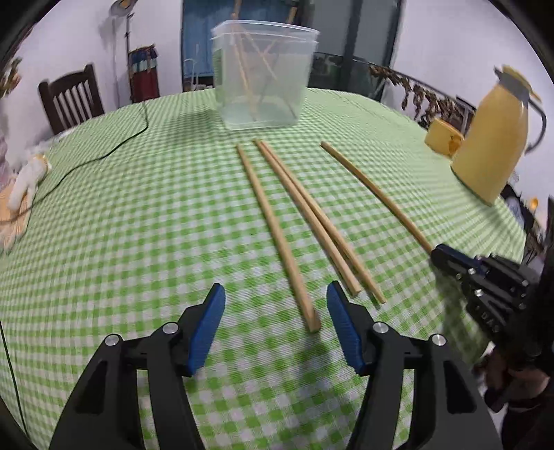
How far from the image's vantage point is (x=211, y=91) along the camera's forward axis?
50.3cm

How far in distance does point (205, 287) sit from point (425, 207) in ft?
0.873

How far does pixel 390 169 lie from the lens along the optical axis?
0.272 m

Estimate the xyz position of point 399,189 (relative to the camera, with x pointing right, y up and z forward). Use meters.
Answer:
(0.163, 0.058, 0.239)

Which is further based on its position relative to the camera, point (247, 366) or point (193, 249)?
point (193, 249)

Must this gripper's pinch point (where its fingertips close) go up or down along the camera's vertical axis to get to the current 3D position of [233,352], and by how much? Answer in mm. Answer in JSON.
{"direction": "down", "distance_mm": 35}

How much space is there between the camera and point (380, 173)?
0.843 feet

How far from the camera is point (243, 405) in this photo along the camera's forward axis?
8.8 centimetres

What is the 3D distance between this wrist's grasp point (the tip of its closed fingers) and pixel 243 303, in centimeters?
2.3

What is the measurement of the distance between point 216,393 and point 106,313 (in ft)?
0.313

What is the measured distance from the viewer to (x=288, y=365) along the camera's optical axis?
107 millimetres

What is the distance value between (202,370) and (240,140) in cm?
27.5

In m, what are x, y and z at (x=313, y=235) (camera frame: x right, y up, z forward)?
(0.031, -0.002, 0.173)

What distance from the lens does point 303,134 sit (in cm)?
30.5

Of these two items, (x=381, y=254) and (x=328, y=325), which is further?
(x=381, y=254)

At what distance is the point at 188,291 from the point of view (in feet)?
0.431

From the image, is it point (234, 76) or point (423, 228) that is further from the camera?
point (234, 76)

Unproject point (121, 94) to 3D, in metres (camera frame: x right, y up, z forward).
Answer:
(-1.208, 1.093, 1.067)

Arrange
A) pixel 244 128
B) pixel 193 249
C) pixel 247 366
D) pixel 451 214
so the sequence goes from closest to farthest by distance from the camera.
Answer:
pixel 247 366, pixel 193 249, pixel 451 214, pixel 244 128

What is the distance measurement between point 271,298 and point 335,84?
2.645 meters

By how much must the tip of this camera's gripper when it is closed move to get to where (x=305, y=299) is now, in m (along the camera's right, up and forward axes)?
(0.021, -0.009, 0.004)

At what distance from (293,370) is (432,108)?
2.191 m

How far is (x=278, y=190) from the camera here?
0.208 metres

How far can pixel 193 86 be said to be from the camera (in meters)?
1.927

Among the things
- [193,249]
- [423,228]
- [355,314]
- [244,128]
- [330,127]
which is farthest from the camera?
[330,127]

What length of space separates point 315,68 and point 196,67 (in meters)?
1.639

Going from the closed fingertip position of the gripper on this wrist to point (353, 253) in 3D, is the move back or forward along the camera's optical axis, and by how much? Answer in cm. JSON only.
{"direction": "forward", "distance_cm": 3.0}
